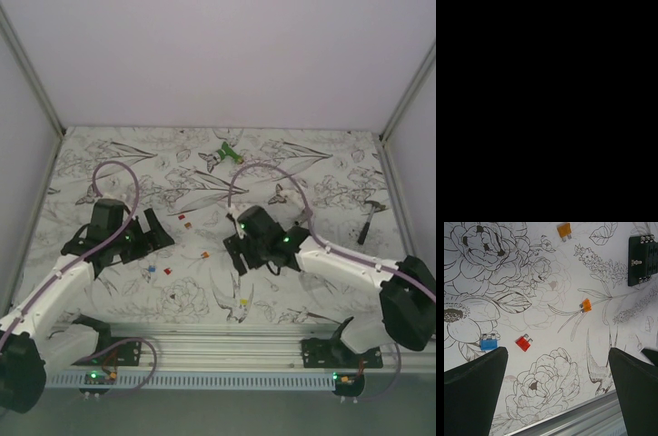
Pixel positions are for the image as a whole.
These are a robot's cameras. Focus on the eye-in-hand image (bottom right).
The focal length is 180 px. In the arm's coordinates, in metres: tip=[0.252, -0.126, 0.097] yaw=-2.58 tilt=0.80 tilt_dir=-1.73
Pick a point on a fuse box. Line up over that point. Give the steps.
Fuse box: at (644, 260)
Going straight down, the gripper lands at: (513, 325)
Gap right in the picture ≈ 0.241 m
Gap up in the picture ≈ 0.087 m
Picture right, in the arm's axes = (cos(yaw), sin(yaw)) = (cos(-2.58), sin(-2.58)) = (-0.846, -0.533)
Picture up, in the arm's axes = (-sin(yaw), cos(yaw)) = (0.533, -0.846)
Move = gap right × picture right + gap up × picture up = 0.241 × (-0.846, -0.533) + 0.087 × (0.533, -0.846) = (-0.158, -0.202) m
New position = tip + move = (0.252, -0.126) + (-0.158, -0.202) = (0.094, -0.328) m
Distance to move = √((-0.158)² + (-0.202)²) = 0.256 m
Lined up before moving (within 0.02 m)? 0.256 ≥ 0.02, so no
